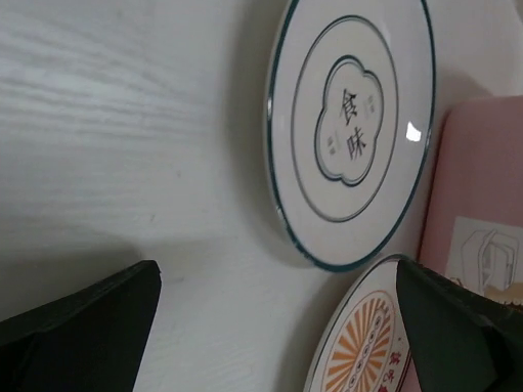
Query: Suppose a fan blew on the white plate seen at (352,78) from the side that faces away from the centre of the picture. Which way would it get pushed, left or right?
Result: left
Query: Ignoring the half of the frame that the part of the white plate seen at (352,78) is missing from, which half remains to look at, left or right?
Result: right
